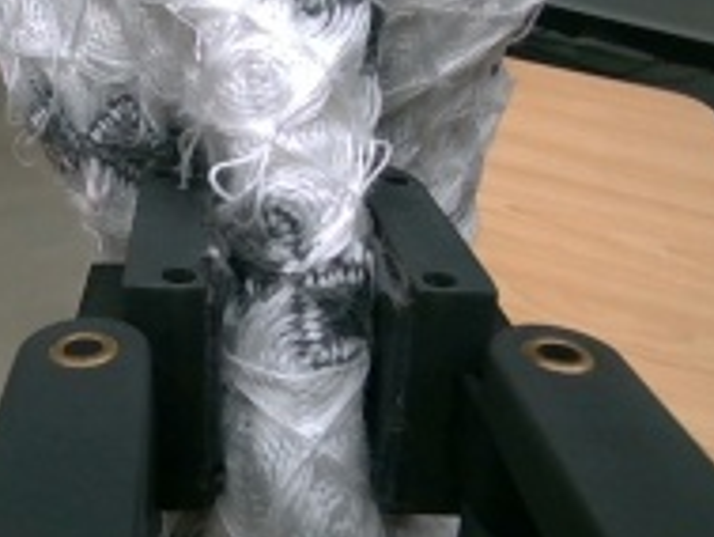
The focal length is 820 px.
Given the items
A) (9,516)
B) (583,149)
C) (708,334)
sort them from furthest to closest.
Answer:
(583,149), (708,334), (9,516)

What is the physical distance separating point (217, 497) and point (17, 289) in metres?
0.276

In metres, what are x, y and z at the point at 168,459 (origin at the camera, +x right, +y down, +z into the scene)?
(-0.018, 0.019, 0.079)

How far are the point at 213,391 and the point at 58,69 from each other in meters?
0.040

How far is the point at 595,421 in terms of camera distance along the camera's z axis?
0.226 feet

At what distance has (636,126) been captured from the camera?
52.3cm

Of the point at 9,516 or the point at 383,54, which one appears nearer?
the point at 9,516

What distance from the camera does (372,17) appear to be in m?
0.086

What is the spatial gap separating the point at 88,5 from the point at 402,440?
2.24 inches

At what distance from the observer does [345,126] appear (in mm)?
88

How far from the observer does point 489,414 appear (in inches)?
3.01

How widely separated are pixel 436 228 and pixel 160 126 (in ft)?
0.107

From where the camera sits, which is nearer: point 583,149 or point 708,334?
point 708,334

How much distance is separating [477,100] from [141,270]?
0.171 ft

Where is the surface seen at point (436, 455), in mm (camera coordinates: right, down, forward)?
(7, 18, 85)

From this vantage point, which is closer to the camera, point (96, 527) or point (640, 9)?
point (96, 527)

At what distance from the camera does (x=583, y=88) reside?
551mm

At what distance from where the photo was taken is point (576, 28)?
177.7 centimetres

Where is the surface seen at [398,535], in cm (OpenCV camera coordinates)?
(0.4, 2.8, 9.1)

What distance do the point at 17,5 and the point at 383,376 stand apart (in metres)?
0.057

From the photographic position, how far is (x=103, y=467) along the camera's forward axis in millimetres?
56

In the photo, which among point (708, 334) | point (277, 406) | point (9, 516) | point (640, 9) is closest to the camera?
point (9, 516)

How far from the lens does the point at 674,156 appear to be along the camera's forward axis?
0.501 metres
